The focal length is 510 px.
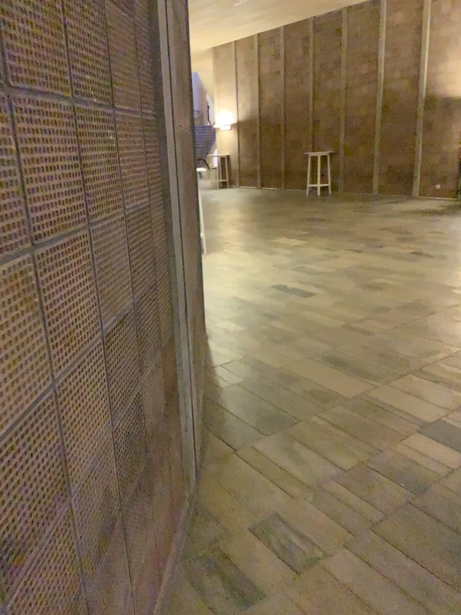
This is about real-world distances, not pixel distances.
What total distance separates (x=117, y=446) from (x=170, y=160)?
3.18ft

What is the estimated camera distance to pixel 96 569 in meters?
1.18

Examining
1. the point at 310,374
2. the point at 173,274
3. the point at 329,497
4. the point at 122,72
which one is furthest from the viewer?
the point at 310,374

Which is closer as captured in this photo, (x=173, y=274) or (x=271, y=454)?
(x=173, y=274)

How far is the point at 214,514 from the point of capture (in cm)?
213

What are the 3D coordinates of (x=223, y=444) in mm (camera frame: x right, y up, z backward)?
(-32, -739, -2623)

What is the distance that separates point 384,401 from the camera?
9.84 ft

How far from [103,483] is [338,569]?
1.10m

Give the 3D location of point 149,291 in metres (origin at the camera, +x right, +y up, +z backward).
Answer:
(-0.25, 0.03, -1.58)

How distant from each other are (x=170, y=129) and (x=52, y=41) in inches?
31.9

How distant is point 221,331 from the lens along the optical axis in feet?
13.6

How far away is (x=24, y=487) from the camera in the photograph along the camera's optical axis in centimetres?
84

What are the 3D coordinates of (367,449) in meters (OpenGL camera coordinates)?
(0.69, -0.74, -2.54)

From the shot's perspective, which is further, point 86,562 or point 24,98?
point 86,562

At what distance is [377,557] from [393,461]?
63 centimetres

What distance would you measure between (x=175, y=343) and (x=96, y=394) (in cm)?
79

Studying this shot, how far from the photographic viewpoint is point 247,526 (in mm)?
2062

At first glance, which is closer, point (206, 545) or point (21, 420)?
point (21, 420)

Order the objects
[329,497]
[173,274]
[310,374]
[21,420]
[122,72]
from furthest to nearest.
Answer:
[310,374] → [329,497] → [173,274] → [122,72] → [21,420]

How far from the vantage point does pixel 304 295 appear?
16.3 ft

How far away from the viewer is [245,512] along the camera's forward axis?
2143 mm

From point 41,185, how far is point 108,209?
336 millimetres

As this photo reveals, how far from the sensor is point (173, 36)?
1.78m
